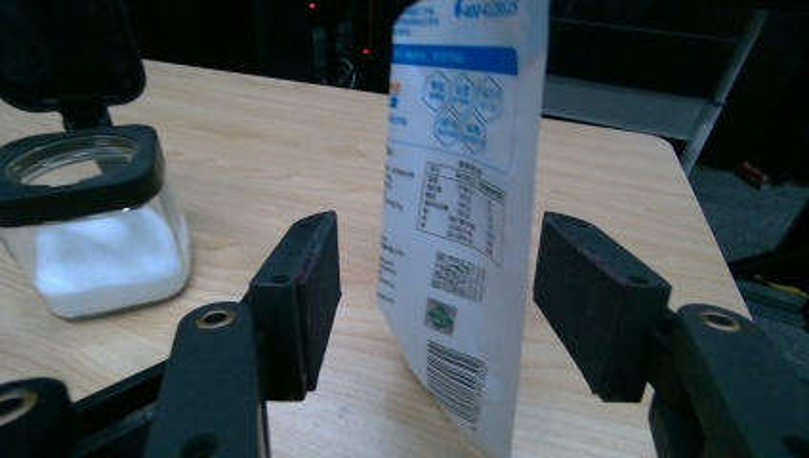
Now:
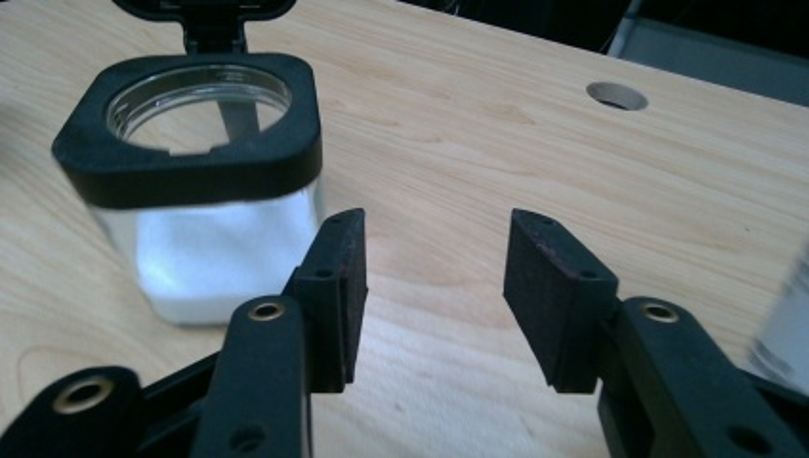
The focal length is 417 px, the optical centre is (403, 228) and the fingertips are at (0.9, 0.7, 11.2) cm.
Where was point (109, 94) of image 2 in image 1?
[5, 160]
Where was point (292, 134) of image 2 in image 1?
[136, 168]
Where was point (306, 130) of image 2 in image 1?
[145, 164]
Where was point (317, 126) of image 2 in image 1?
[152, 161]
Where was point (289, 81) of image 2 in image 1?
[137, 140]
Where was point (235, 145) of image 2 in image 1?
[96, 178]
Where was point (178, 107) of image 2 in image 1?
[61, 167]
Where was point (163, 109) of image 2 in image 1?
[49, 169]
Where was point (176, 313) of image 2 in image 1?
[69, 309]
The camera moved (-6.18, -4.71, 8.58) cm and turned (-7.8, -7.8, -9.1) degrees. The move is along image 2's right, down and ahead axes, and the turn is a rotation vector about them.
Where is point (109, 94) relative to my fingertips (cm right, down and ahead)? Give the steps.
In image 1: (5, 160)
Lens distortion: small
Corrected for the turn = (5, 160) rotated by (7.8, 7.8, 9.1) degrees = (107, 57)
Parallax in y = 57 - 94 = -37 px
Pixels from centre = 57 - 228 = -171 px
Depth = (focal length · move down - pixels from centre · move ahead) / parallax = (417 · (-4.71) - (-171) · 8.58) / (-37) = (-1964.07 - (-1467.18)) / (-37) = -496.89 / (-37) = 13.4 cm
Right of the camera = (x - centre x) · depth / focal length = (109 - 403) · 13.4 / 417 = -9.4 cm
Down from the camera = (y - centre y) · depth / focal length = (94 - 228) · 13.4 / 417 = -4.3 cm
Offset = (right, down, depth) - fingertips = (-9.4, -4.3, 13.4) - (0.9, 0.7, 11.2) = (-10.3, -5.0, 2.2) cm
If I closed now, would that point be between the fingertips? no
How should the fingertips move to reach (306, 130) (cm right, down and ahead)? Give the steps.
In image 1: (145, 164)
Lens distortion: small
Corrected for the turn = (145, 164) rotated by (7.8, 7.8, 9.1) degrees = (227, 76)
Parallax in x = 227 - 306 = -79 px
Pixels from centre = 227 - 403 = -176 px
Depth = (focal length · move right - pixels from centre · move ahead) / parallax = (417 · (-6.18) - (-176) · 8.58) / (-79) = (-2577.06 - (-1510.08)) / (-79) = -1066.98 / (-79) = 13.5 cm
Right of the camera = (x - centre x) · depth / focal length = (306 - 403) · 13.5 / 417 = -3.1 cm
Down from the camera = (y - centre y) · depth / focal length = (130 - 228) · 13.5 / 417 = -3.2 cm
Offset = (right, down, depth) - fingertips = (-3.1, -3.2, 13.5) - (0.9, 0.7, 11.2) = (-4.0, -3.9, 2.3) cm
If I closed now, would that point be between the fingertips? no
